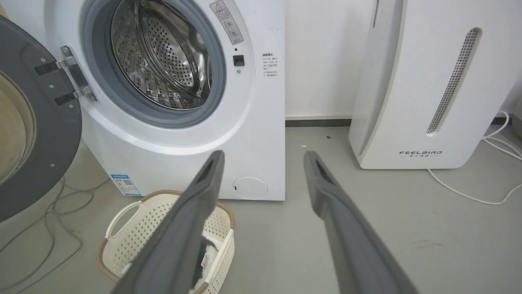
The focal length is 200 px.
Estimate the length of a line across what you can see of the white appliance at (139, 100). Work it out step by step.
Physical span ≈ 54.5 cm
Endpoints: (48, 100), (284, 100)
Span in the image = 284 - 48 = 236 px
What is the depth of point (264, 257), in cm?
56.8
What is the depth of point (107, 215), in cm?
73.0
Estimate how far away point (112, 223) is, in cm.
49.4
